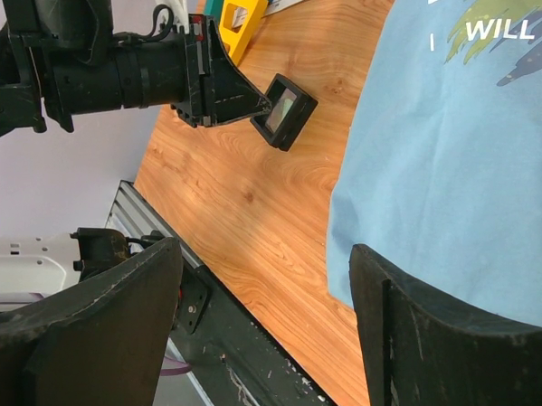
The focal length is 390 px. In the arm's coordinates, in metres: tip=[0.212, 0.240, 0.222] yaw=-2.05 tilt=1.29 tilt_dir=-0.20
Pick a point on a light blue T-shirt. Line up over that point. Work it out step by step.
Light blue T-shirt: pixel (499, 189)
Spot straight below the gripper: (452, 277)
Offset right in the image ≈ 0.043 m
Offset up in the image ≈ 0.051 m
Image right, in the arm's axes = (cos(yaw), sin(yaw)) = (cos(-2.05), sin(-2.05)) = (-0.461, -0.887)
Image up, in the arm's axes = (-sin(yaw), cos(yaw)) = (0.887, -0.461)
Move = offset right × image right + offset up × image up = 0.043 × (-0.461, -0.887) + 0.051 × (0.887, -0.461) = (0.025, -0.062) m
New position = tip + move = (0.212, 0.240) + (0.025, -0.062) = (0.237, 0.178) m
Length of the move = √(0.025² + (-0.062)²) = 0.067 m
Lined up to begin with (within 0.02 m)? 0.067 ≥ 0.02, so no
